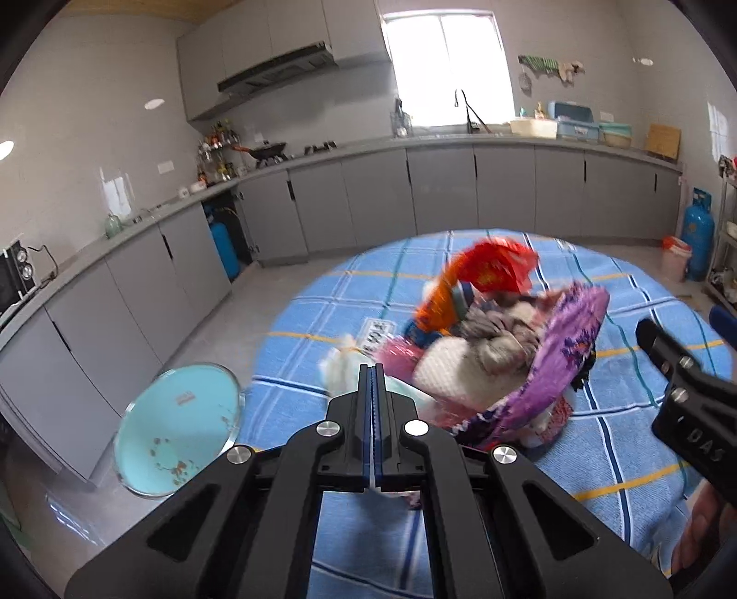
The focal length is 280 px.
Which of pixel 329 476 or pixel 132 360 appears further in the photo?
pixel 132 360

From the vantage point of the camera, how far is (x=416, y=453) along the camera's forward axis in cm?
6.9

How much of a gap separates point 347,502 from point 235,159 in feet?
9.277

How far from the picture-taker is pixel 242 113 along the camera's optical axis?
6.564 feet

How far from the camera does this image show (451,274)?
23.5cm

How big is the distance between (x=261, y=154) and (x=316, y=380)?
84.06 inches

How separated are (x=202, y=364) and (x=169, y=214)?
4.421 feet

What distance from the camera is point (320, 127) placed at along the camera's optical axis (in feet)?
6.660

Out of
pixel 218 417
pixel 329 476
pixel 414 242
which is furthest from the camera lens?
pixel 414 242

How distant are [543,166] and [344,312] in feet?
5.985

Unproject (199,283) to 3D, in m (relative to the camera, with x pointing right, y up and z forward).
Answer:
(-1.033, 0.114, 1.503)

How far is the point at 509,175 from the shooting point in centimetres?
154.2

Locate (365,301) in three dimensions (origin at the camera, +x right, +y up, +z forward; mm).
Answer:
(-5, 1, 393)

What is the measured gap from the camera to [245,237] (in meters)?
2.080

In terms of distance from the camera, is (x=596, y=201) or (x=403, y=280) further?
(x=596, y=201)

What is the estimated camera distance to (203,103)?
5.443 feet

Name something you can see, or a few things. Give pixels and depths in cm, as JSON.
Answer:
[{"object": "blue checked cloth", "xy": [349, 294], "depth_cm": 41.3}, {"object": "light blue bin", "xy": [177, 428], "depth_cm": 34.9}]

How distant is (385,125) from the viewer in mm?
1962
